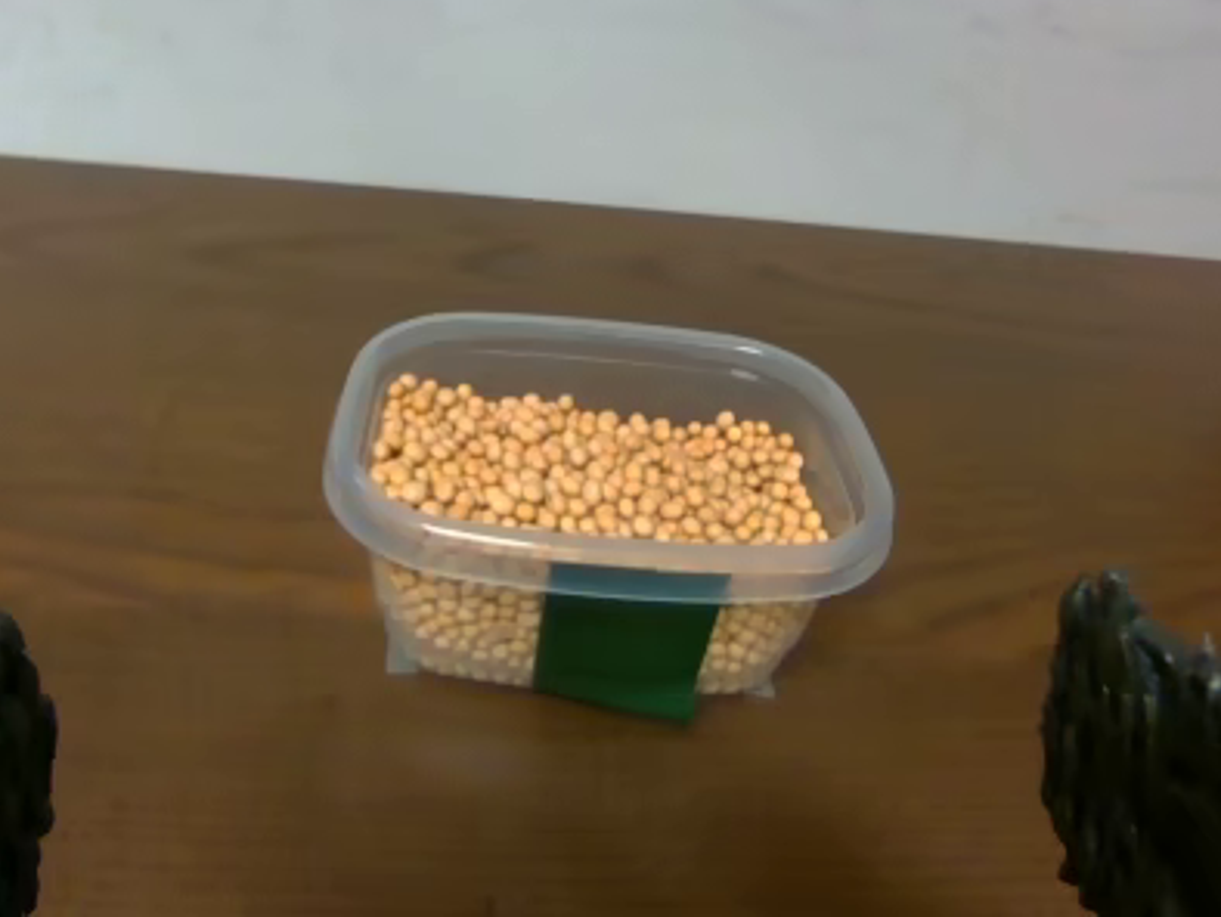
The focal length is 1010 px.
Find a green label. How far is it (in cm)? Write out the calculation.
Pixel: (618, 658)
Opposite edges: (544, 625), (703, 649)
Size in the image = √((703 - 544)² + (649 - 625)²) = 161 px
Actual size ≈ 4.5 cm
Depth = focal length × actual size / size in the image = 1010 × 4.5 / 161 = 28.2 cm
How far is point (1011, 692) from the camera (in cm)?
31.9
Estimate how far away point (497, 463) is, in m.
0.300
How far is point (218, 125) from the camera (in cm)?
59.2
